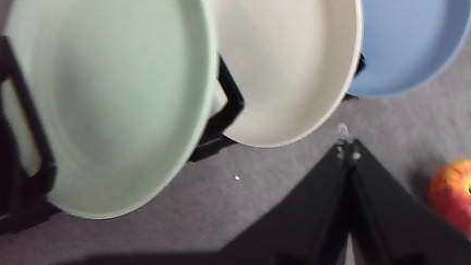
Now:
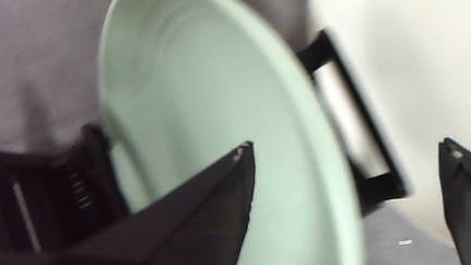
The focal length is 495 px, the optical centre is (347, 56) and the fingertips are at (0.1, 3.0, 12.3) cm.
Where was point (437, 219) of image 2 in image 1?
[270, 130]
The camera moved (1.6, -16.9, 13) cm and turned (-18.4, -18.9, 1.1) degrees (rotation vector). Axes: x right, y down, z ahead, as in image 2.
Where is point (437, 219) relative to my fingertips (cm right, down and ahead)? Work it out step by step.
In image 1: (270, 130)
Lens distortion: small
Without the rotation = (270, 130) rotated by (18.4, 18.9, -1.1) degrees = (436, -32)
Shift in y = -32 − 219 = -251 px
Pixels from centre = -32 − 56 = -88 px
Depth = (focal length × move down − pixels from centre × move ahead) / shift = (495 × (-16.9) − (-88) × 13) / (-251) = (-8365.5 − (-1144)) / (-251) = -7221.5 / (-251) = 28.8 cm
Right of the camera = (x − centre x) × depth / focal length = (437 − 347) × 28.8 / 495 = 5.2 cm
Down from the camera = (y − centre y) × depth / focal length = (219 − 56) × 28.8 / 495 = 9.5 cm
Offset = (right, down, depth) − fingertips = (5.2, 9.5, 28.8) − (0.1, 3.0, 12.3) = (5.1, 6.5, 16.5) cm
Is that point where the fingertips would close? no
